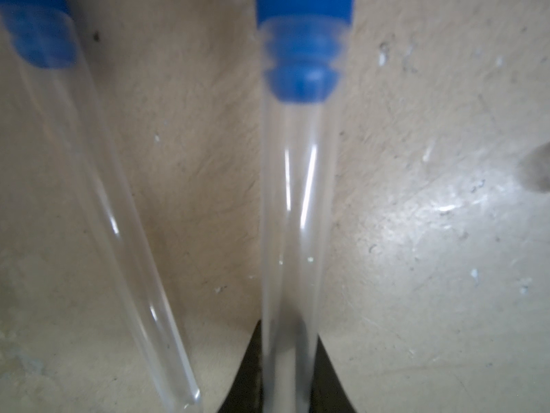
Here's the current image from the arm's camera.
Looking at this photo, what's the depth of the surface at 298,334? Reply in plain English.
Looks like 9.4 cm.
How far would I have to move to get from the surface at 23,120 to the surface at 453,261 in a straight line? Reply in plain English.
approx 15.2 cm
I want to know how far the surface at 265,314 is from the camera. Reply in plain English.
It's about 9.4 cm away.
